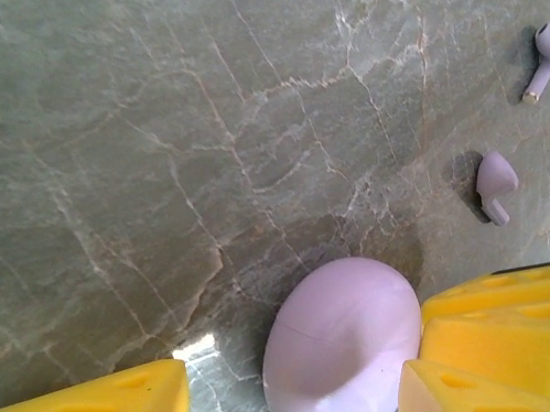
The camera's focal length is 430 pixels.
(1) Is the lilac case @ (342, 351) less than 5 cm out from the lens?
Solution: nope
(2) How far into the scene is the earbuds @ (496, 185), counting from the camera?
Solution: Maybe 15.3 cm.
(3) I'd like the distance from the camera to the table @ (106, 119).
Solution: 7.8 cm from the camera.
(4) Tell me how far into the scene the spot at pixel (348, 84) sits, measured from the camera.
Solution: The camera is 11.3 cm from the spot at pixel (348, 84).
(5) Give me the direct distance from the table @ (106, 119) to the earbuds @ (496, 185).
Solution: Best guess: 13.2 cm.
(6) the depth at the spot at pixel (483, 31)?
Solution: It's 14.9 cm away.
